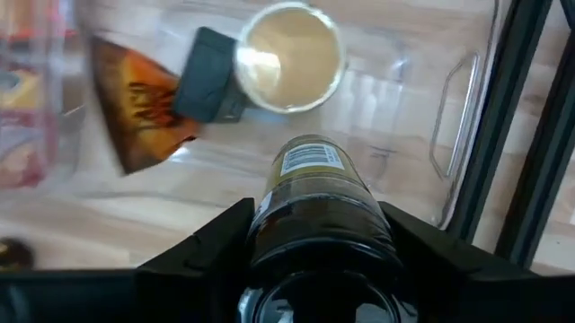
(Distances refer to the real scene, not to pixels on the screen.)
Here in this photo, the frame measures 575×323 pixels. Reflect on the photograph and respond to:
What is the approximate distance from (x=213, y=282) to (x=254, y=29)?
0.134 meters

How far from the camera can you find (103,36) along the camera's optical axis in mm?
273

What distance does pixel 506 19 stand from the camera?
0.824ft

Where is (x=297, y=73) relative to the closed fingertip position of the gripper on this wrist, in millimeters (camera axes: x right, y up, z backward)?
(-5, 67, -47)

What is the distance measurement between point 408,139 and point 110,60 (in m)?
0.241

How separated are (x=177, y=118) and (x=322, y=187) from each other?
181 mm

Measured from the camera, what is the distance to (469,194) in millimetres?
262

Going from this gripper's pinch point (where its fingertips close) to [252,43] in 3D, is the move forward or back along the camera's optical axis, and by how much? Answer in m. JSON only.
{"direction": "forward", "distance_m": 0.046}

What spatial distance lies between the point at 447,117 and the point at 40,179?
1.213 feet

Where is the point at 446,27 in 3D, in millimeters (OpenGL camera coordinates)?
(139, 120, -256)

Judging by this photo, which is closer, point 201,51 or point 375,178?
point 201,51

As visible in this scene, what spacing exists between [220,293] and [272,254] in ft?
0.053

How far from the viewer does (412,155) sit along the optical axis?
272 millimetres

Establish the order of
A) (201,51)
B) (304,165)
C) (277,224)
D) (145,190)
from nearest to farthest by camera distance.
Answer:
1. (277,224)
2. (304,165)
3. (201,51)
4. (145,190)

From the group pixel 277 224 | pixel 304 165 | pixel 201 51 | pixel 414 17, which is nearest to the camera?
pixel 277 224

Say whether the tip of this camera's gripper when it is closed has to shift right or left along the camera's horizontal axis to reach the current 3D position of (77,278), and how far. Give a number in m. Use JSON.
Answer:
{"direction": "left", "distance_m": 0.036}

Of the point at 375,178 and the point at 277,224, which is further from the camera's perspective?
the point at 375,178

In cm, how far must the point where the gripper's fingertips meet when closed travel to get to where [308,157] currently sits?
2.1

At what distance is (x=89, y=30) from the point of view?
10.72 inches

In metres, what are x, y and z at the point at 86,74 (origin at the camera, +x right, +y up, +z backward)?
(-0.193, 0.086, -0.279)

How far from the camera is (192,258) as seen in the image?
0.062 metres

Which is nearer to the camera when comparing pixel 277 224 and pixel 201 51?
pixel 277 224

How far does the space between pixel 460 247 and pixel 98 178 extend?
0.322 metres

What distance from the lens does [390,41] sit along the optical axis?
0.852 ft

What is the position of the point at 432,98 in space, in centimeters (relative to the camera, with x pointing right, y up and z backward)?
(13.1, 5.9, -26.4)

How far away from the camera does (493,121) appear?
25.6cm

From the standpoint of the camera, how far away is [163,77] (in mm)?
220
